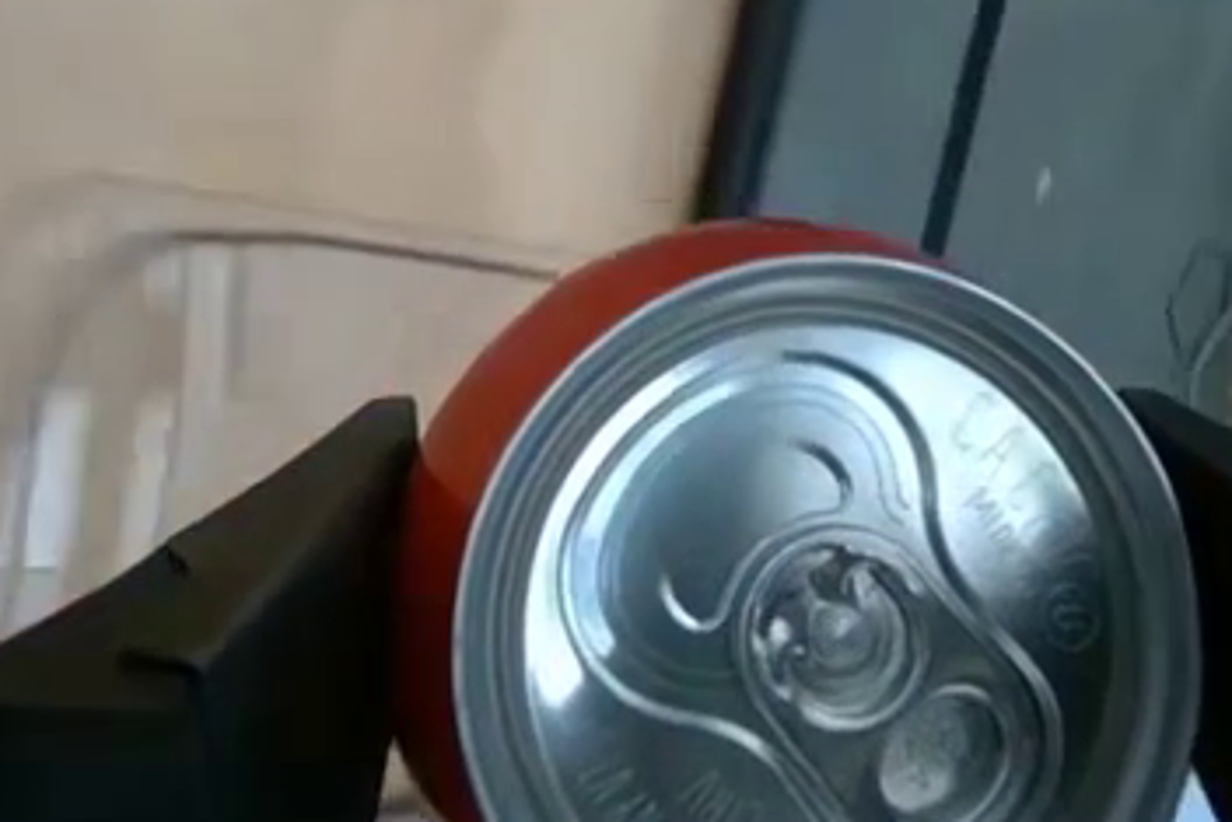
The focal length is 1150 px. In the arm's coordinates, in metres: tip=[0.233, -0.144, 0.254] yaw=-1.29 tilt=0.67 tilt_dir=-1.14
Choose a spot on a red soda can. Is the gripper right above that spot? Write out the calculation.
Red soda can: pixel (796, 568)
Where the gripper would land: (774, 469)
Gap right in the image ≈ -0.018 m
Gap up in the image ≈ 0.006 m, ignoring height (the point only appears below the landing spot because of the viewpoint)
Image right, in the arm's axes = (cos(yaw), sin(yaw)) = (cos(-1.29), sin(-1.29)) = (0.277, -0.961)
Image up, in the arm's axes = (-sin(yaw), cos(yaw)) = (0.961, 0.277)
Move = gap right × image right + gap up × image up = -0.018 × (0.277, -0.961) + 0.006 × (0.961, 0.277) = (0.001, 0.019) m
Goal = tip + move = (0.233, -0.144) + (0.001, 0.019) = (0.234, -0.125) m
Length of the move = √(0.001² + 0.019²) = 0.019 m
Lined up (within 0.02 m)? 0.019 < 0.02, so yes
